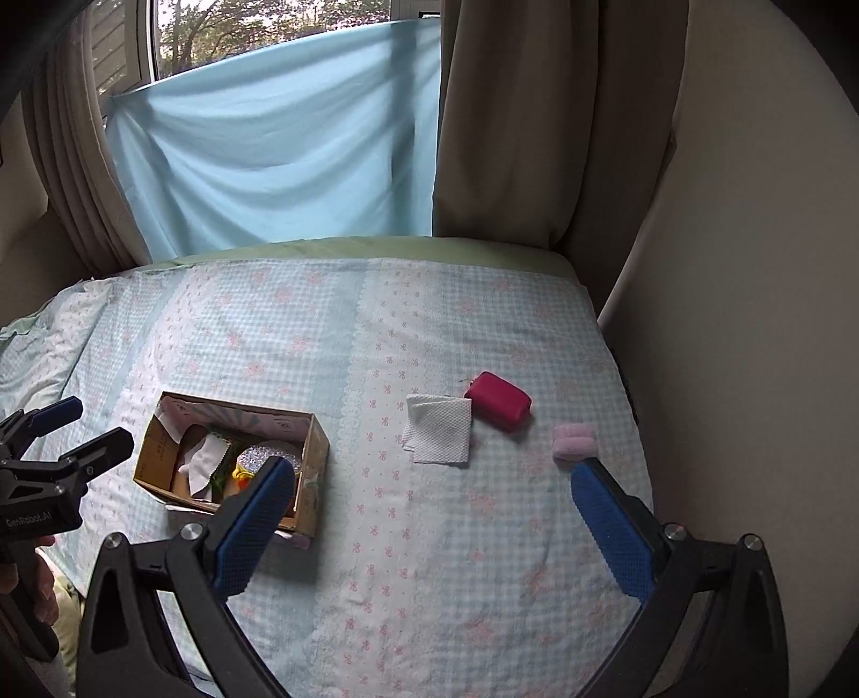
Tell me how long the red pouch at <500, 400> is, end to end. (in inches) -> 4.3 in
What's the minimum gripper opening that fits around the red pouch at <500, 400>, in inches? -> 3.1 in
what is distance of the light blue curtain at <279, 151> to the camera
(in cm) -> 79.4 cm
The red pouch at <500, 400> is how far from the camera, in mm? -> 528 mm
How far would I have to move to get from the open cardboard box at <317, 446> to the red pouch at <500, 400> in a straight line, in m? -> 0.294 m
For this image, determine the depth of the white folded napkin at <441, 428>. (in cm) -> 51.0 cm
